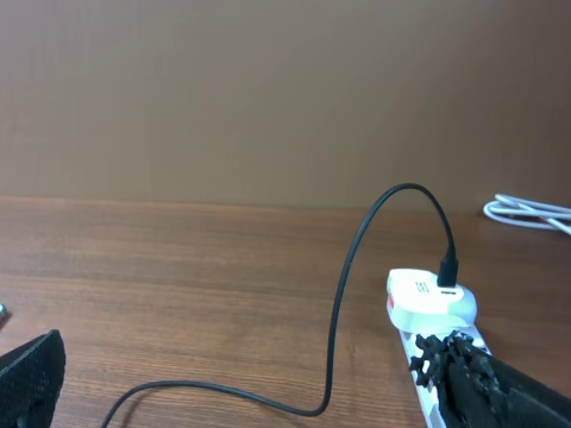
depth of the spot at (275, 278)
44.7 centimeters or so.
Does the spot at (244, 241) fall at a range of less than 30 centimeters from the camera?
no
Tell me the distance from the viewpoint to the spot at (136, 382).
About 30.4 centimeters from the camera.
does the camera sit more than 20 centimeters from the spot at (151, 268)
yes
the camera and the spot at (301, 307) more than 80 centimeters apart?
no
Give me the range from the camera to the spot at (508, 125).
It's 57.5 centimeters away.
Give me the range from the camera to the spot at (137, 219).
I'd say 57.1 centimeters.
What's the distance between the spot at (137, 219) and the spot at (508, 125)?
Straight line: 55.8 centimeters.
